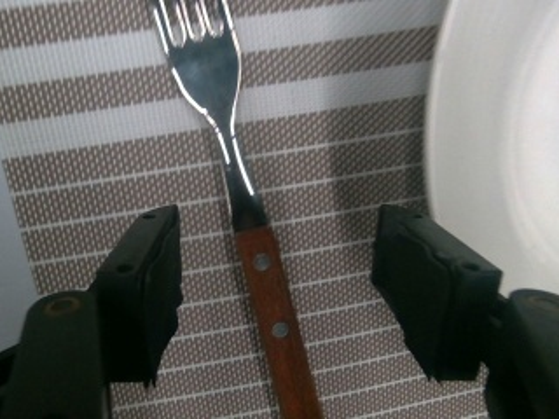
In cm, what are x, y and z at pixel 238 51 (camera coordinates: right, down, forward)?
(-1.4, -5.3, 12.7)

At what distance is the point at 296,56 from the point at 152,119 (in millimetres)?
54

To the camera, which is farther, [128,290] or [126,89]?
[126,89]

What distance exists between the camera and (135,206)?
13.3 cm

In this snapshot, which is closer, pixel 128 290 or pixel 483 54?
pixel 128 290

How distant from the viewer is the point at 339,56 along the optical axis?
13.6cm

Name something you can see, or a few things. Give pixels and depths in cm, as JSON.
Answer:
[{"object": "striped placemat", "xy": [74, 170], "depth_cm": 12.6}, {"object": "fork", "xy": [236, 164], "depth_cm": 13.4}]

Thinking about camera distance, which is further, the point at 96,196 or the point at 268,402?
the point at 268,402

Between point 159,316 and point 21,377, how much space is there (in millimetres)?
30

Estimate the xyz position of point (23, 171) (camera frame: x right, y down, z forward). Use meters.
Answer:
(-0.088, -0.013, 0.122)

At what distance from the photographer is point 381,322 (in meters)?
0.161

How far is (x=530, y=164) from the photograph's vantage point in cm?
15.2

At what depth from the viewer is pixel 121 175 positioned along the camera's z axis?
12.9 cm

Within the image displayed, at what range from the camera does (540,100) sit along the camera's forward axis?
0.146m

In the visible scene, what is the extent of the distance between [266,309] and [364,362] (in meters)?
0.056

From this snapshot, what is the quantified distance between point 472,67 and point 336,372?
0.406 ft

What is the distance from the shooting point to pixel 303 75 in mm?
134

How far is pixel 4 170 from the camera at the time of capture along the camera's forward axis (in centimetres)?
12.1
